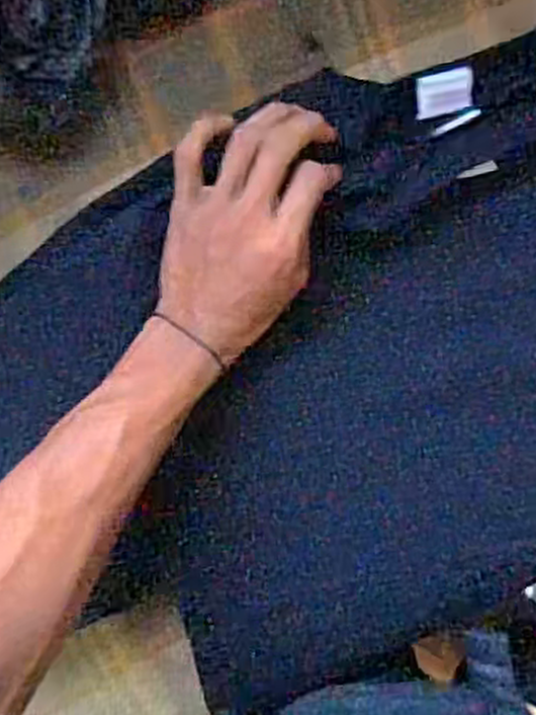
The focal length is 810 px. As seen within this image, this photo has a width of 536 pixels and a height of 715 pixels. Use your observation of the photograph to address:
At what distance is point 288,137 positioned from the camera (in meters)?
0.453

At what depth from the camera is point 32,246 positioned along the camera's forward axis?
21.36 inches

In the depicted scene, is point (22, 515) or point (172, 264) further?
point (172, 264)

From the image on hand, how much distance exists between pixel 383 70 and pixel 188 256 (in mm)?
183

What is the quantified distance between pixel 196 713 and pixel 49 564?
0.779 ft

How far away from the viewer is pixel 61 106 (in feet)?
1.695

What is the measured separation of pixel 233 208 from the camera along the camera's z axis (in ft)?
1.522

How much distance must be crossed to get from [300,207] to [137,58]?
0.154 m

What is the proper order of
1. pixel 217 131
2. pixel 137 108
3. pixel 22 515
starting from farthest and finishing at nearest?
1. pixel 137 108
2. pixel 217 131
3. pixel 22 515

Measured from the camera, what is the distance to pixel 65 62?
1.656 ft

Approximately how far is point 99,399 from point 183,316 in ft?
0.236

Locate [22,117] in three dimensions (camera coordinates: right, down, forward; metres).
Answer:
(-0.154, -0.151, 0.513)

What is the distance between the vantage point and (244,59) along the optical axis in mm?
519

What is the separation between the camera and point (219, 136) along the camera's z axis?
469 mm

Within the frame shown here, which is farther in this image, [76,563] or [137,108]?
[137,108]

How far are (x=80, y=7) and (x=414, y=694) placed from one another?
19.10 inches

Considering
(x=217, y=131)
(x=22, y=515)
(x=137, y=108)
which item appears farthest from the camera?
(x=137, y=108)

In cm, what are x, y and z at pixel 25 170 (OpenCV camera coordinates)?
(-15.5, -12.1, 52.6)

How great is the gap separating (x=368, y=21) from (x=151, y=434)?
301 millimetres

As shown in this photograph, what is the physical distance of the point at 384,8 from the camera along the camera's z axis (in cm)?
52.1

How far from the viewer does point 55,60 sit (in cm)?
50.3

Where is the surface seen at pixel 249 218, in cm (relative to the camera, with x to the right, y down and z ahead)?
(-1.0, -8.0, 46.1)

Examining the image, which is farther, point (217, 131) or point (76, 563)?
point (217, 131)
